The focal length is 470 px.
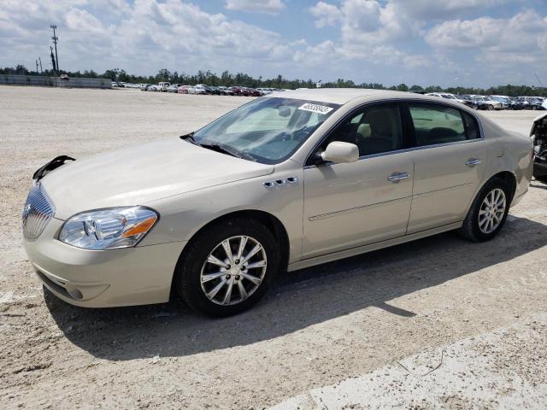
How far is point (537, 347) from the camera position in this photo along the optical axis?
126 inches

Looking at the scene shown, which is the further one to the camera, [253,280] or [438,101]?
[438,101]

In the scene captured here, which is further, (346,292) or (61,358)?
(346,292)

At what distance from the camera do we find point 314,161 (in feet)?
12.1

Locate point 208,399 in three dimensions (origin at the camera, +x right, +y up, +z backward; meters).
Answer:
(-0.36, -1.08, -2.59)

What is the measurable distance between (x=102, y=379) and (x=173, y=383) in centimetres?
42

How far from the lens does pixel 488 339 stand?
3.26 metres

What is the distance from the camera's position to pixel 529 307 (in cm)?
373

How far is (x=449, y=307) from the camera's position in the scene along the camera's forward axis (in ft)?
12.2

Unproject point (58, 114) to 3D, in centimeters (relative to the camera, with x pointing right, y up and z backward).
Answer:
(-891, 377, -1928)

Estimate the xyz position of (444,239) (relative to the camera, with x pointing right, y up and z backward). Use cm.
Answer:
(195, -39, -529)

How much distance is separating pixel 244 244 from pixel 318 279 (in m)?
1.05

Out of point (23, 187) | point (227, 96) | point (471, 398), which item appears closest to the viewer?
point (471, 398)

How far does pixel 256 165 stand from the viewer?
3.56 metres

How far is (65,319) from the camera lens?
333 centimetres

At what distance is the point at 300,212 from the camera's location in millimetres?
3592

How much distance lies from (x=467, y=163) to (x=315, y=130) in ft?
6.02

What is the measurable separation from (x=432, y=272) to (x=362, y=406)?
6.96ft

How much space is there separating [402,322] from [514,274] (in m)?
1.60

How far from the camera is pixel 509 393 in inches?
107

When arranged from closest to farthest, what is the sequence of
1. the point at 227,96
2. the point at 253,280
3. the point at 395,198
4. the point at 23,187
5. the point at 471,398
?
the point at 471,398 < the point at 253,280 < the point at 395,198 < the point at 23,187 < the point at 227,96

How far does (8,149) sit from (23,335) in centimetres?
786

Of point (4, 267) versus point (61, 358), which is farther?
point (4, 267)
